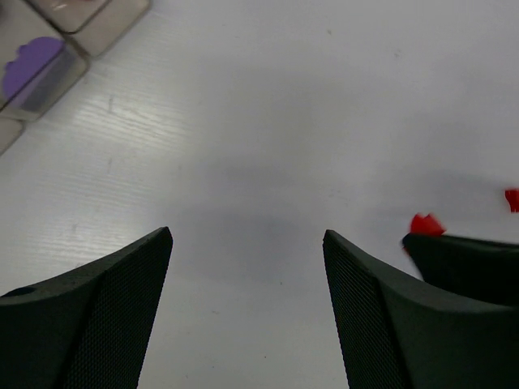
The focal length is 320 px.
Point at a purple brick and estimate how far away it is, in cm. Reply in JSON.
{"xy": [30, 65], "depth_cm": 23.5}
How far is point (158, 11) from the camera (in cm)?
28.3
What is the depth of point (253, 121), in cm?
31.4
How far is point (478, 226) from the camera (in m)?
0.392
